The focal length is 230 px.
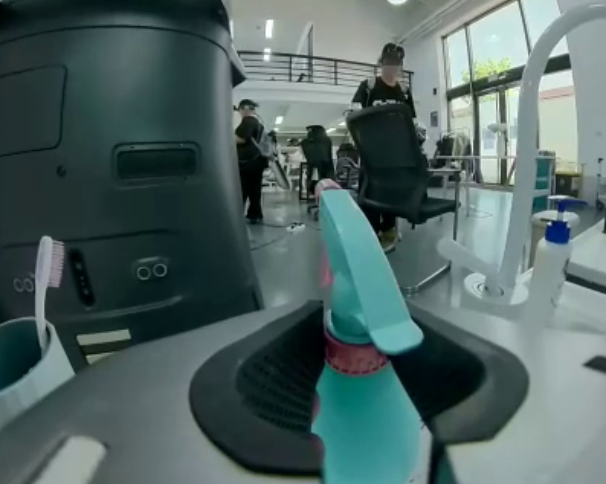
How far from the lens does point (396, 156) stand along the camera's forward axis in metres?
1.039

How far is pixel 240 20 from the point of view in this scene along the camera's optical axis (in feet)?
12.135

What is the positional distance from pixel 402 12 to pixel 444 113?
2989 mm

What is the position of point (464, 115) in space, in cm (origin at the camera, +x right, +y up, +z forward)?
(363.0, 278.0, 385.9)

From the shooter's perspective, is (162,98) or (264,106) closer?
(162,98)

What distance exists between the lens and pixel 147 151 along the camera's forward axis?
0.296 meters

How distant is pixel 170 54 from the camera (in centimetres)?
26.6

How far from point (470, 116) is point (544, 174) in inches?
101.83

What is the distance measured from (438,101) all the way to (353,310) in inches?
242.20

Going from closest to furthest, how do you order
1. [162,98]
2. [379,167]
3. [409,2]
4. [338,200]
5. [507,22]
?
[338,200], [162,98], [379,167], [507,22], [409,2]

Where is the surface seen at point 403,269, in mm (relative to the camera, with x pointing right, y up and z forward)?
(634, -195, 1405)

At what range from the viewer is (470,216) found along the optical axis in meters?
2.397

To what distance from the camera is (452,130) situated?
431.6 cm

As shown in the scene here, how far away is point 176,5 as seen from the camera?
0.235 metres

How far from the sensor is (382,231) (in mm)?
1856

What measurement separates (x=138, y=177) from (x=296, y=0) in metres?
6.008

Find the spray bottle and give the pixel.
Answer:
(359,420)

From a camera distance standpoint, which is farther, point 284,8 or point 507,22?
point 284,8

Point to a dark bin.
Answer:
[106,136]
